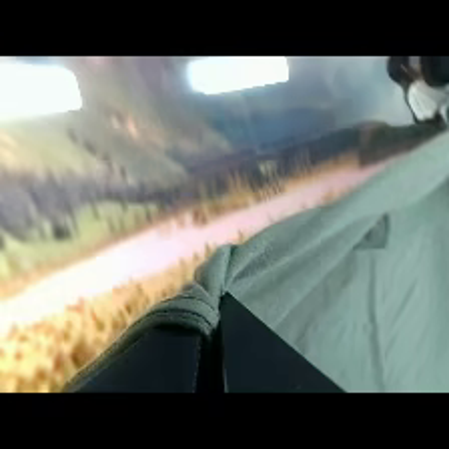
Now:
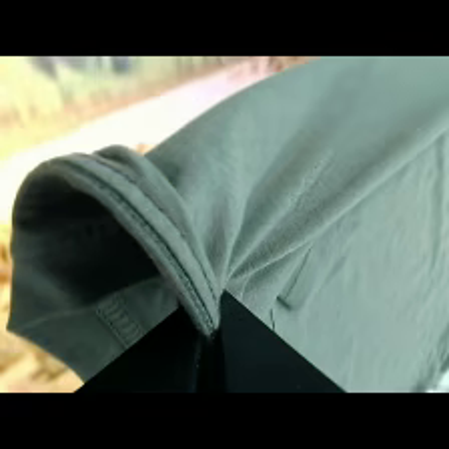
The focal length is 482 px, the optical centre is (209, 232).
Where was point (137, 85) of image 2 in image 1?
[75, 249]
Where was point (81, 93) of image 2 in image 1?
[24, 259]
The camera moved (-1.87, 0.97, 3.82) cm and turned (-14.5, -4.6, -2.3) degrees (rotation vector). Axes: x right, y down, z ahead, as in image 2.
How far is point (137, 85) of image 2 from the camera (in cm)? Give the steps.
Match in image 1: (75, 249)
Lens distortion: small
Without the rotation = (75, 249) rotated by (14.5, 4.6, 2.3) degrees = (115, 121)
Shift in y = 121 - 85 = 36 px
Pixels from centre = 121 - 232 = -111 px
Depth = (focal length · move down - pixels from centre · move ahead) / shift = (482 · 0.97 - (-111) · 3.82) / 36 = (467.54 - (-424.02)) / 36 = 891.56 / 36 = 24.8 cm
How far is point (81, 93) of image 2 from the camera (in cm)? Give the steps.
Match in image 1: (24, 259)
Lens distortion: small
Without the rotation = (24, 259) rotated by (14.5, 4.6, 2.3) degrees = (66, 130)
Shift in y = 130 - 93 = 37 px
Pixels from centre = 130 - 232 = -102 px
Depth = (focal length · move down - pixels from centre · move ahead) / shift = (482 · 0.97 - (-102) · 3.82) / 37 = (467.54 - (-389.64)) / 37 = 857.18 / 37 = 23.2 cm
